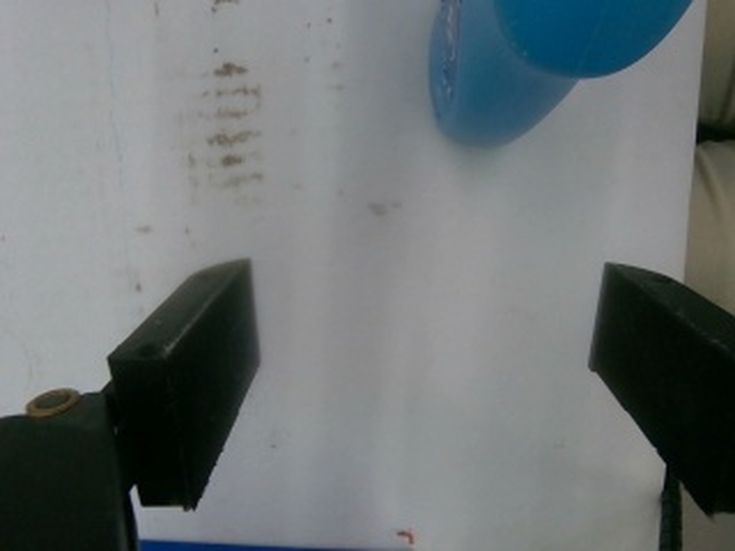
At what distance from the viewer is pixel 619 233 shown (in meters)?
0.26

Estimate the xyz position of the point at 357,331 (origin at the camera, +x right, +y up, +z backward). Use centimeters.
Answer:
(-0.6, -3.0, -27.1)

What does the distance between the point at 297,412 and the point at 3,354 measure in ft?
0.55

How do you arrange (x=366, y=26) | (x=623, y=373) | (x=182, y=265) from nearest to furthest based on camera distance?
1. (x=623, y=373)
2. (x=366, y=26)
3. (x=182, y=265)

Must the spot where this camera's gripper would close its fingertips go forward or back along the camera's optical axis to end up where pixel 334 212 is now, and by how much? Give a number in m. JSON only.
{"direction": "forward", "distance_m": 0.150}

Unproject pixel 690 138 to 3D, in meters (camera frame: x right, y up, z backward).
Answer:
(0.166, 0.070, -0.251)

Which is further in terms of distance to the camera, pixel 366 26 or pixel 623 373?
pixel 366 26

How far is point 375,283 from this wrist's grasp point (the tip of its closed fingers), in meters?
0.15

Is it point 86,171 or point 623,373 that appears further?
point 86,171

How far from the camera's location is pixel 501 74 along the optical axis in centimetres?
14.3

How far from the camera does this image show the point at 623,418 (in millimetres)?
271

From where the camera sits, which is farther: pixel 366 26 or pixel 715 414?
pixel 366 26

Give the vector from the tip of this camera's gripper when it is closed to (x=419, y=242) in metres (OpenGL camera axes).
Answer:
(0.015, 0.025, -0.150)

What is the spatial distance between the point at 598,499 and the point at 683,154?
0.634 feet

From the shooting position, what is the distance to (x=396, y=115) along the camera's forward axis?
0.26m

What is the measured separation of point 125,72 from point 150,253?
94mm

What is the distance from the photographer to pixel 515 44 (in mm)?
113

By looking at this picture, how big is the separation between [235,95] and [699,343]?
241 millimetres

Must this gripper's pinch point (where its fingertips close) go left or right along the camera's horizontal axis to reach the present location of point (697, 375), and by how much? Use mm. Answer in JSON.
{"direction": "right", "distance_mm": 40}

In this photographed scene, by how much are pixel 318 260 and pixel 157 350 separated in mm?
197

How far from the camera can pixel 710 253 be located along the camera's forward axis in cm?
36.8

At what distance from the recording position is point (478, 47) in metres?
0.14

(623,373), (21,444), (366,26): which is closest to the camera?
(21,444)

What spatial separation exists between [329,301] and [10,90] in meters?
0.20

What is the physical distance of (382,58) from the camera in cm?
25.2

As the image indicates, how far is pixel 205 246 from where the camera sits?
0.882ft

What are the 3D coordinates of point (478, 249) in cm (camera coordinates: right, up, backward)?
(5.9, 1.4, -26.2)
